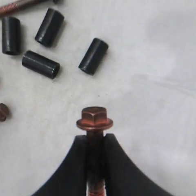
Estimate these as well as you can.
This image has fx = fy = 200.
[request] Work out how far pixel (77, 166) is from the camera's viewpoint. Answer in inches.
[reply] About 3.1 inches.
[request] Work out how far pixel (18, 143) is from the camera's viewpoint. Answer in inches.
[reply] About 9.2 inches.
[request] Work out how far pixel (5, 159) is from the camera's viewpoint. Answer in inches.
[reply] About 9.2 inches.
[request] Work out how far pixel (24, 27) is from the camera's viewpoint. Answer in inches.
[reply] About 9.4 inches.
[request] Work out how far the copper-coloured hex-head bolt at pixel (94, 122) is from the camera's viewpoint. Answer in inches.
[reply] About 4.0 inches.
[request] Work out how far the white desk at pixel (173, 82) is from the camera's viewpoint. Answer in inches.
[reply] About 9.2 inches.
